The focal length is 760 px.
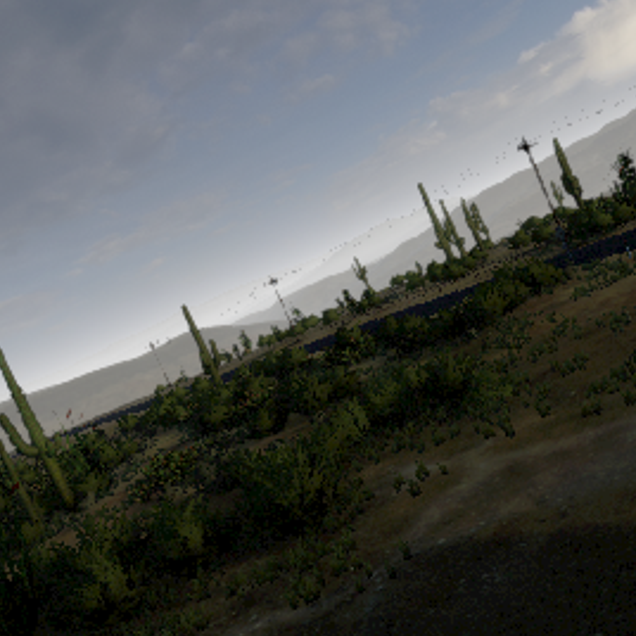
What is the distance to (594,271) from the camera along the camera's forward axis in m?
32.5

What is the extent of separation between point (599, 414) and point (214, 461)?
18.9 metres

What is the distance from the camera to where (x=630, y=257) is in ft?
109

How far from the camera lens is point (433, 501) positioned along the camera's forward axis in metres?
15.9

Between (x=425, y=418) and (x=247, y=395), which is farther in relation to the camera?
(x=247, y=395)

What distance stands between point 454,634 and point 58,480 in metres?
33.0

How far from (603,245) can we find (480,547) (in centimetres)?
3514

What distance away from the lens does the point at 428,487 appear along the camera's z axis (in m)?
17.0

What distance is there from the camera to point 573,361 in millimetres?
21544

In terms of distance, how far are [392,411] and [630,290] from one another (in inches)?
413

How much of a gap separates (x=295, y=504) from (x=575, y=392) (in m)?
7.53

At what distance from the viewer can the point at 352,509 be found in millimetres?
18137

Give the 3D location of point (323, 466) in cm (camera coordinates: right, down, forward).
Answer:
(17, 352, 1800)

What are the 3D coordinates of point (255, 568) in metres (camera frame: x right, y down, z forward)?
(-1.27, 5.21, 15.94)

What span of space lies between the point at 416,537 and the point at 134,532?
10844mm

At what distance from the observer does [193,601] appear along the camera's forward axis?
1708 centimetres

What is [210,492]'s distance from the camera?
91.1ft

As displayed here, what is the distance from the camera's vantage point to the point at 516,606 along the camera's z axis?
9.97m

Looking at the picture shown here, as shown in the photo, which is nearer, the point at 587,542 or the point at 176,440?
the point at 587,542

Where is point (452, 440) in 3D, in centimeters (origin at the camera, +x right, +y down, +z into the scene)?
(359, 327, 1995)

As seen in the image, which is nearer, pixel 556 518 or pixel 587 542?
pixel 587 542

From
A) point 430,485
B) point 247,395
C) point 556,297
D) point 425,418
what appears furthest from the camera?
point 247,395

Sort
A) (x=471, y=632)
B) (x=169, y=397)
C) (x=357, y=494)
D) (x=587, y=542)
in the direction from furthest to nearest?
(x=169, y=397) > (x=357, y=494) > (x=587, y=542) > (x=471, y=632)
